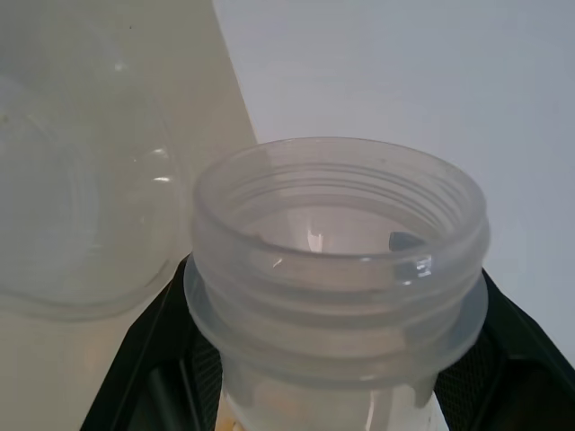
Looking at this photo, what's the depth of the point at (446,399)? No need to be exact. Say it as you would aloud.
seven centimetres

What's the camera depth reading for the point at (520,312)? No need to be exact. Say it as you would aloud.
seven centimetres

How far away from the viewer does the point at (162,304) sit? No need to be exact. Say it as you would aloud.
seven centimetres

